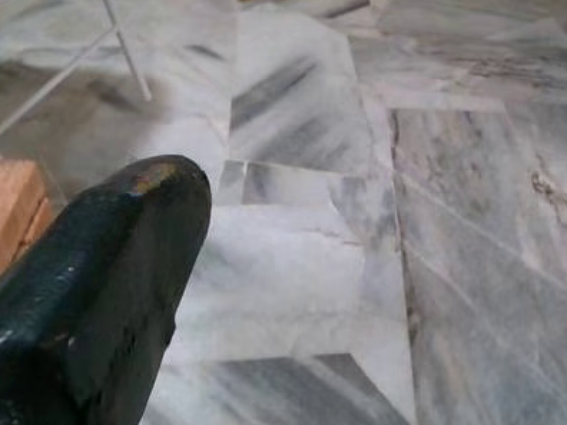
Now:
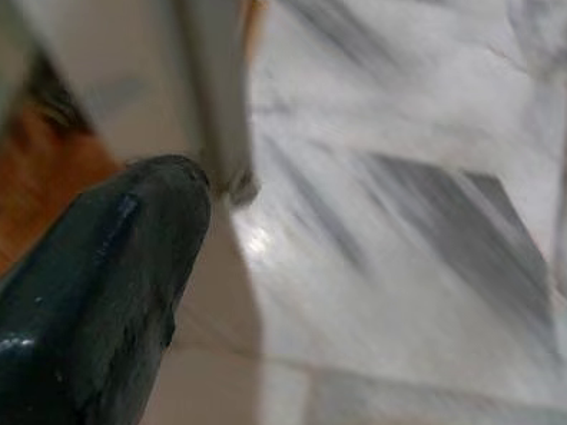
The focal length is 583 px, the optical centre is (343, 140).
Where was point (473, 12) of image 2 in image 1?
[298, 202]
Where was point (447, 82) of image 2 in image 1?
[284, 272]
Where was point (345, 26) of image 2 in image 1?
hidden
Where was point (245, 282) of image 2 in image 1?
out of view
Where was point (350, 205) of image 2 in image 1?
[204, 424]
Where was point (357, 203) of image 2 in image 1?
[212, 420]
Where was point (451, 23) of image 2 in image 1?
[280, 216]
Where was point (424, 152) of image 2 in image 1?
[273, 346]
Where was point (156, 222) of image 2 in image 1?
on the gripper
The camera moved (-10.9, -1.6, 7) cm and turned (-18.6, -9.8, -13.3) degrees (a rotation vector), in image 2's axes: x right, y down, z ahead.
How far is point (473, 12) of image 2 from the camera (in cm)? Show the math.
Match in image 1: (298, 202)
Lens distortion: small
Corrected for the turn = (298, 202) rotated by (18.6, 9.8, 13.3) degrees = (407, 11)
Parallax in x = 407 − 473 = -66 px
Pixels from centre = 407 − 343 = 64 px
Depth = (focal length × move right − pixels from centre × move ahead) / parallax = (583 × (-10.9) − 64 × 7) / (-66) = (-6354.7 − 448) / (-66) = -6802.7 / (-66) = 103.1 cm
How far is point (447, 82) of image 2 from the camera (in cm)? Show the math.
Match in image 1: (284, 272)
Lens distortion: small
Corrected for the turn = (284, 272) rotated by (18.6, 9.8, 13.3) degrees = (378, 76)
Parallax in x = 378 − 447 = -69 px
Pixels from centre = 378 − 343 = 35 px
Depth = (focal length × move right − pixels from centre × move ahead) / parallax = (583 × (-10.9) − 35 × 7) / (-69) = (-6354.7 − 245) / (-69) = -6599.7 / (-69) = 95.6 cm
